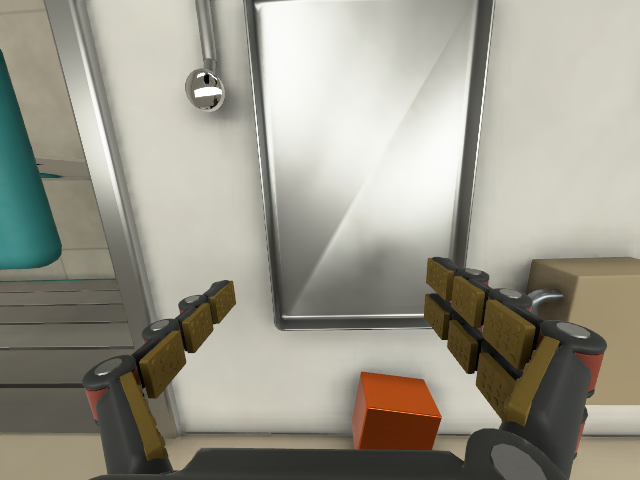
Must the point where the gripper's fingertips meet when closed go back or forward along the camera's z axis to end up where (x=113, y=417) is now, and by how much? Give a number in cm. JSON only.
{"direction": "back", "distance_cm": 9.4}

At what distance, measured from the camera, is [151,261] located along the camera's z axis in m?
0.271

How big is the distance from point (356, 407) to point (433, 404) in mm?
91

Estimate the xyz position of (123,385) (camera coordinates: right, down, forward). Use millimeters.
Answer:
(-66, 49, 79)

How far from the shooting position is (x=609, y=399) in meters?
0.234

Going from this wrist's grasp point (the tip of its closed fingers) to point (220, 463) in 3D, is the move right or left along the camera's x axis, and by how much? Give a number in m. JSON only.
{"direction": "left", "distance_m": 0.025}

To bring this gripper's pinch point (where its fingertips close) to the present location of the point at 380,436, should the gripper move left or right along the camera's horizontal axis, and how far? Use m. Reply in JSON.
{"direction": "right", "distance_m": 0.060}

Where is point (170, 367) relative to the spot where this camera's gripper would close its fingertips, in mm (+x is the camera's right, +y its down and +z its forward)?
(-71, 20, -63)

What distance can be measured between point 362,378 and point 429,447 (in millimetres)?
94

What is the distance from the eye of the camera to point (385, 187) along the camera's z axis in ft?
0.783

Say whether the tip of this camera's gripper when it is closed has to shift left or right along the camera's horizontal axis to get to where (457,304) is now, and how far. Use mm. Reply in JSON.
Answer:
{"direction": "right", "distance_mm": 66}

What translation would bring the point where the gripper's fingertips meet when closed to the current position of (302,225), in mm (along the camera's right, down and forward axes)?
(-25, -50, 86)

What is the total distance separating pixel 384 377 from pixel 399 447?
0.067 metres

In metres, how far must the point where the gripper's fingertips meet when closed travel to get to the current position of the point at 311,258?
0.097

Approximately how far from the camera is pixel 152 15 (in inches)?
8.41

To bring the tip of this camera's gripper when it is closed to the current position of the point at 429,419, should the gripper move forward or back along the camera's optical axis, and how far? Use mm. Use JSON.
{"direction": "forward", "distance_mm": 82}

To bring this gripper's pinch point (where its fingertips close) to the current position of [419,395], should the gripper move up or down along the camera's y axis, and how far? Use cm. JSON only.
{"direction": "down", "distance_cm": 14.3}

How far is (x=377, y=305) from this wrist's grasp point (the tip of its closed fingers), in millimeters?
127

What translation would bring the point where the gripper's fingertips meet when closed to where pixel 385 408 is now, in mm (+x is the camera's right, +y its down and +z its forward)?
(63, 143, 83)

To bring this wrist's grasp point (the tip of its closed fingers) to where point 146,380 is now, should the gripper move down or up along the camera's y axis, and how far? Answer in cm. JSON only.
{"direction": "down", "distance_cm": 2.0}
